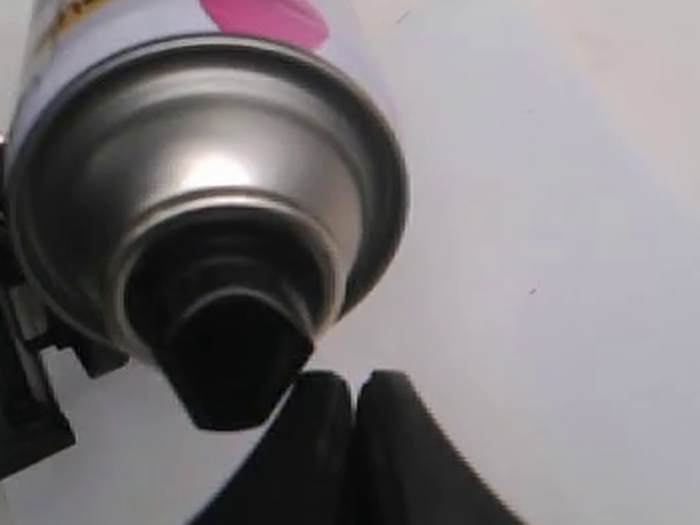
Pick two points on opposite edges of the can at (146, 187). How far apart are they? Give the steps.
Actual span ≈ 5.7 cm
Edges: (15, 237), (381, 100)
Apparent span = √((381 − 15)² + (237 − 100)²) = 391 px
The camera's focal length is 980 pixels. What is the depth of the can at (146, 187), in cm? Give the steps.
Depth = focal length × actual span / apparent span = 980 × 5.7 / 391 = 14.3 cm
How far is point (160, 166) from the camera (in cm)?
13.4
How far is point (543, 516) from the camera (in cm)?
26.0
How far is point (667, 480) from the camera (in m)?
0.255
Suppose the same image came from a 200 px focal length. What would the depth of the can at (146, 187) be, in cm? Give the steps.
Depth = focal length × actual span / apparent span = 200 × 5.7 / 391 = 2.9 cm
